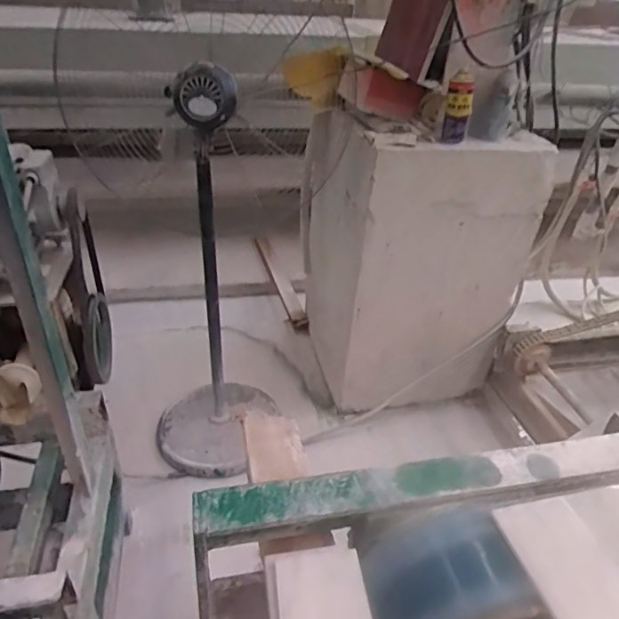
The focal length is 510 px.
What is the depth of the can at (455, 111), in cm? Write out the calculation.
Edge pixels: (464, 69), (453, 143)
Physical size ≈ 19.5 cm
Size in pixels = sqrt((464 - 453)^2 + (143 - 69)^2) = 75 px
Depth = focal length * physical size / size in pixels = 510 * 19.5 / 75 = 132.6 cm
